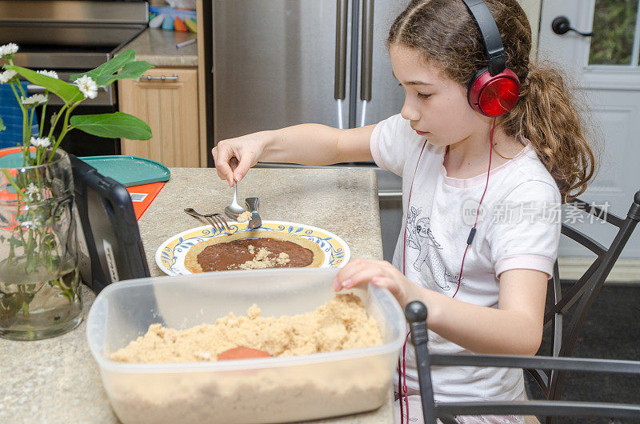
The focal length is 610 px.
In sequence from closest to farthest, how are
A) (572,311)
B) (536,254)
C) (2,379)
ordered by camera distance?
(2,379)
(536,254)
(572,311)

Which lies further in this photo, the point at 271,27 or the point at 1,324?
the point at 271,27

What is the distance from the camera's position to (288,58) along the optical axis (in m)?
2.42

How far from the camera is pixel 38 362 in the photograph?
0.74m

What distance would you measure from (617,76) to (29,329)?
8.41 feet

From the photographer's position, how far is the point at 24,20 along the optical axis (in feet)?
9.74

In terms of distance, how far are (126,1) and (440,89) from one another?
2451 millimetres

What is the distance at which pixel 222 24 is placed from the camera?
2.42 metres

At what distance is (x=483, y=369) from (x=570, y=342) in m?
0.20

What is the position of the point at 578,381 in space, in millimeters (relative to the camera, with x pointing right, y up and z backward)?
(865, -566, -2043)

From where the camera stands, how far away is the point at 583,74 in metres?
2.62

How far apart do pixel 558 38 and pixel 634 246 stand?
102 centimetres

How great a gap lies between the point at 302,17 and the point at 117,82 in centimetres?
88

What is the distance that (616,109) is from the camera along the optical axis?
8.65ft

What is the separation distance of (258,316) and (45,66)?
7.63 ft

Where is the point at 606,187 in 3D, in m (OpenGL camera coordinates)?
(1.29, 0.11, -2.75)

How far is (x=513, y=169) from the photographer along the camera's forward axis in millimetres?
1062

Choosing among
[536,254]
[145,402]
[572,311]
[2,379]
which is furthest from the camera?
[572,311]

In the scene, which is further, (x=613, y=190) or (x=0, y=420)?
(x=613, y=190)

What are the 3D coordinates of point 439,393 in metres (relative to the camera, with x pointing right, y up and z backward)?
(0.21, -0.32, -1.08)

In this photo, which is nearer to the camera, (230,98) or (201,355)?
(201,355)

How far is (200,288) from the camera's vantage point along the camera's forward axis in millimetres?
745

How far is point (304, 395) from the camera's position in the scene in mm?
594
